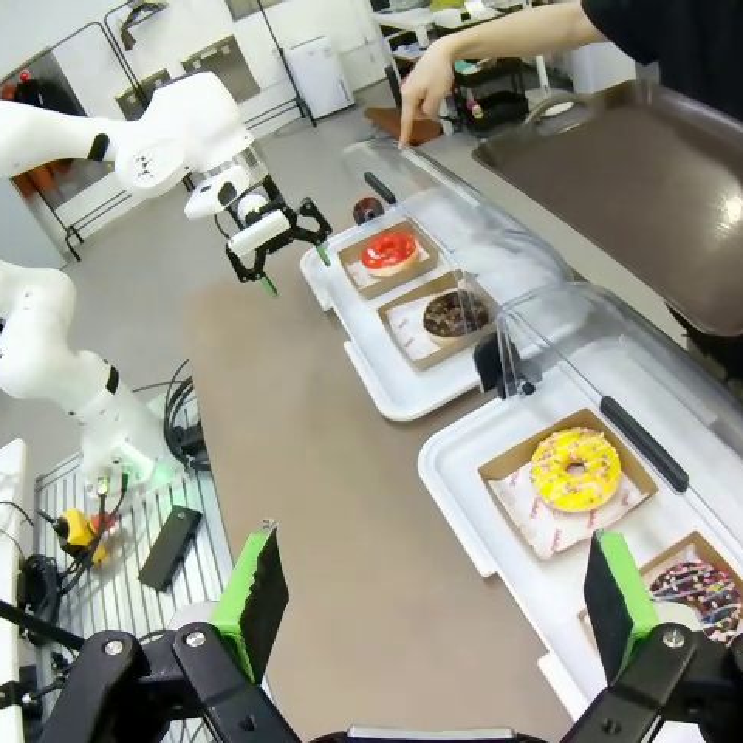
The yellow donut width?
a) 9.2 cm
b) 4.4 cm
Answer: a)
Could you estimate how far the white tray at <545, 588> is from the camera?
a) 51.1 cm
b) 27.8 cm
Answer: a)
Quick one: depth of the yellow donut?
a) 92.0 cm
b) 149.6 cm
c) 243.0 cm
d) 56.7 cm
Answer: d)
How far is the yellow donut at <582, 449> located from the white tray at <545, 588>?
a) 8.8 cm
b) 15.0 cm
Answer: b)
